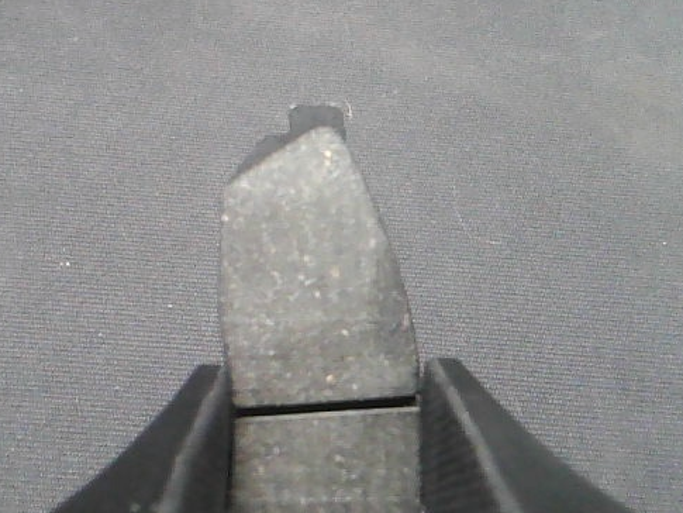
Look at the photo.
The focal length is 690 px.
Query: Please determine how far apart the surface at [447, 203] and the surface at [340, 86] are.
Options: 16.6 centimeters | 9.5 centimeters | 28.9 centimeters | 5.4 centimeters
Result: 9.5 centimeters
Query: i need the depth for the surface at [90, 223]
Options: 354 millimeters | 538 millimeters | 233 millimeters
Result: 354 millimeters
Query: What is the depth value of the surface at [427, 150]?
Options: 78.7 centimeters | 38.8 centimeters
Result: 38.8 centimeters
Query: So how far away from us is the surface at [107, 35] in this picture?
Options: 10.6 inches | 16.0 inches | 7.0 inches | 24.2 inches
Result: 16.0 inches
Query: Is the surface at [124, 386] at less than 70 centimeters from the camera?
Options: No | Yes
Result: Yes
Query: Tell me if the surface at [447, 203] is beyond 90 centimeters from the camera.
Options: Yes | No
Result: No
